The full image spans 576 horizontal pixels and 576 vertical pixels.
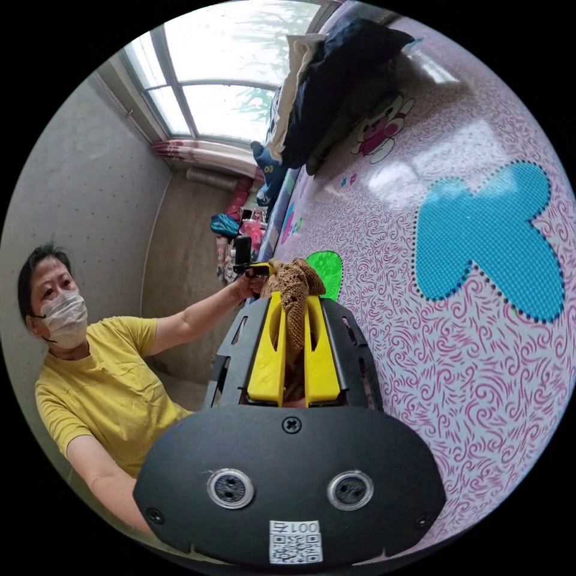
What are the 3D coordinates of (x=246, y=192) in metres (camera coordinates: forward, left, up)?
(2.780, 0.812, 1.865)

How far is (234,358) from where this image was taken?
71 mm

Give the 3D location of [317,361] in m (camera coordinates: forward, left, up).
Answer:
(0.072, -0.012, -0.031)

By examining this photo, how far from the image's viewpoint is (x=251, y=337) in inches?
3.21

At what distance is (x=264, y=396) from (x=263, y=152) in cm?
145.3

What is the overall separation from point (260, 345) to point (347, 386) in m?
0.044

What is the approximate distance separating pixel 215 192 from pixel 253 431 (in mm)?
3923

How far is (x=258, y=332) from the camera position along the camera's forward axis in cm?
8.5

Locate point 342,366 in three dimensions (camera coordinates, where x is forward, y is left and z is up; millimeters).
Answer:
(68, -23, -33)

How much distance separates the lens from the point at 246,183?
8.910ft

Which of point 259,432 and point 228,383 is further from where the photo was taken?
point 228,383

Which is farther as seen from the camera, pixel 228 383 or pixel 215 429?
pixel 228 383

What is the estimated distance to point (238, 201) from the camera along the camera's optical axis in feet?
9.193

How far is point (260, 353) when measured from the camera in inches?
2.94

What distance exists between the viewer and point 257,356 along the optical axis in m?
0.073

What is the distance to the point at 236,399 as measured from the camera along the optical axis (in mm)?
56

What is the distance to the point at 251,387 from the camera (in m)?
0.061

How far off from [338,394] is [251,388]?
0.116ft

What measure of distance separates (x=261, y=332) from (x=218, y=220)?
3.214 m
